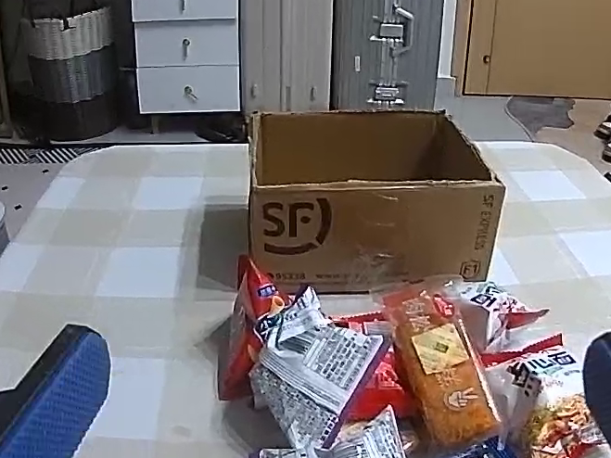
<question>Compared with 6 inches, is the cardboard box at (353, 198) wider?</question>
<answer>Yes.</answer>
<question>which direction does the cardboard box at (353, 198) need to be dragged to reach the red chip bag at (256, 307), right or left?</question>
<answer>left</answer>
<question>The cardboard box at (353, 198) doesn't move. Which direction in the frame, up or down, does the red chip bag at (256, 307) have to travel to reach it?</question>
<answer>up</answer>
